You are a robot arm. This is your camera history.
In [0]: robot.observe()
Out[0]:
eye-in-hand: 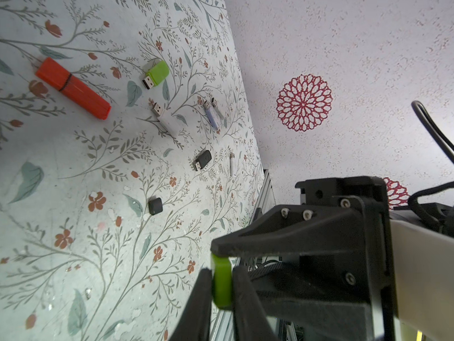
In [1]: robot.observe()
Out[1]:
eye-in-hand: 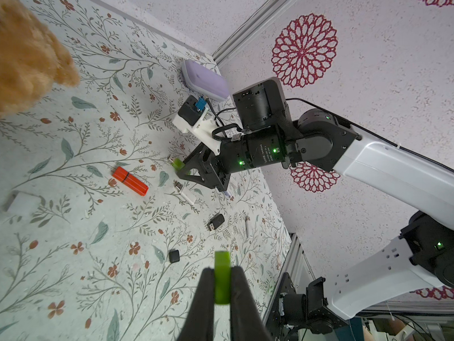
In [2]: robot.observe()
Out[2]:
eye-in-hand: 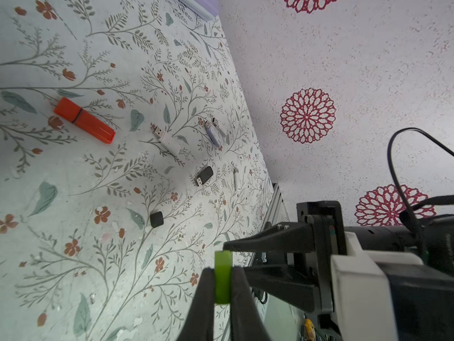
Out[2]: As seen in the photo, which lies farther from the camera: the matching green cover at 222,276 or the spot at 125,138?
The spot at 125,138

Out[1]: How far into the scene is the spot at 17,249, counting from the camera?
Roughly 18.0 centimeters

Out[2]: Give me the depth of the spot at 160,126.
Roughly 29.3 centimeters

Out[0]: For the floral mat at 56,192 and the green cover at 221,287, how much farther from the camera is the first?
Roughly 6.7 centimeters

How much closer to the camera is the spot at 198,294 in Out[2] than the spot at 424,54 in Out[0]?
42.2 centimeters

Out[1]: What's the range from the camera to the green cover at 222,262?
Roughly 8.9 centimeters

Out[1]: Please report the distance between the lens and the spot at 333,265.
Roughly 76.0 centimeters

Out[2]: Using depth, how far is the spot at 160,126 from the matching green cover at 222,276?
Roughly 25.5 centimeters

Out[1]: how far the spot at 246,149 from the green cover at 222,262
Roughly 22.7 centimeters

